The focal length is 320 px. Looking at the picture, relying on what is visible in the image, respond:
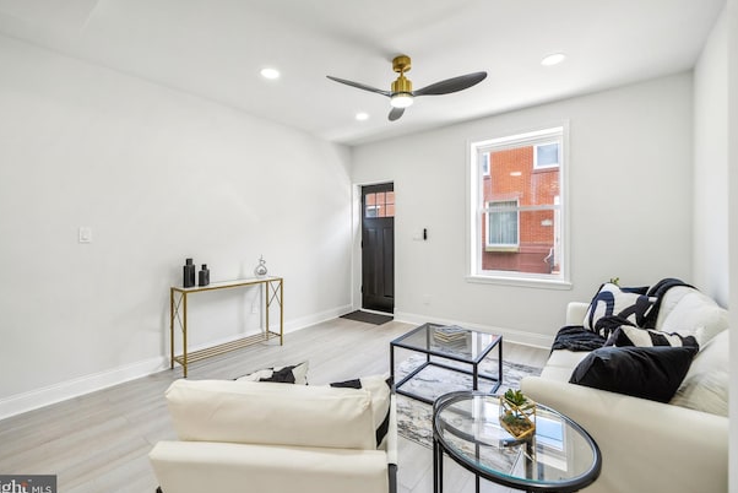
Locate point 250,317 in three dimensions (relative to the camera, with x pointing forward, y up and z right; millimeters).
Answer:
(3782, -839, -1419)

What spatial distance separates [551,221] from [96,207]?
448 centimetres

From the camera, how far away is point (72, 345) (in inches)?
98.4

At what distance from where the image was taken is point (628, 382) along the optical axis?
1.31 metres

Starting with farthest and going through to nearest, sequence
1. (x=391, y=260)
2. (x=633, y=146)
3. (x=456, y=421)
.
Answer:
(x=391, y=260)
(x=633, y=146)
(x=456, y=421)

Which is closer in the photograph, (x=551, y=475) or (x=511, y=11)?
(x=551, y=475)

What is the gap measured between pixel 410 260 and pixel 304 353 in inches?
78.7

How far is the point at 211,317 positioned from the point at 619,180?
4.41 meters

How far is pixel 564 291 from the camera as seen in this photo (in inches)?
137

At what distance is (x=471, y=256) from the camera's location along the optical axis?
4053mm

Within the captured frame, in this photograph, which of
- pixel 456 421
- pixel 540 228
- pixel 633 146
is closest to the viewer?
pixel 456 421

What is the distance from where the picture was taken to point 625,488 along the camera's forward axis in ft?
4.03

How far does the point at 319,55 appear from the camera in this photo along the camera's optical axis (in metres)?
2.49

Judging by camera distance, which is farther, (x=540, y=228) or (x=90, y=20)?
(x=540, y=228)

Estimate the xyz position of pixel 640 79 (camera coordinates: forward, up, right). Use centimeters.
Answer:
(294, 155, 250)

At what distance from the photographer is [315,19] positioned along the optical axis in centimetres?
206

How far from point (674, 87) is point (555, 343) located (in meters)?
2.58

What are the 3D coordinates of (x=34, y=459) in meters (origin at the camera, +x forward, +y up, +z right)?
(1.81, -1.22, -1.92)

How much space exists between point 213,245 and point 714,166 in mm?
4349

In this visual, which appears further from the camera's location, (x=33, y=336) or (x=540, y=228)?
(x=540, y=228)

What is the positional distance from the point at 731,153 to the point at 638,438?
3.34 ft

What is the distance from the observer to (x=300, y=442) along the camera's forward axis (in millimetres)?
909

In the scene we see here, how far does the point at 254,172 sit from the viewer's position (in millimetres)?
3778
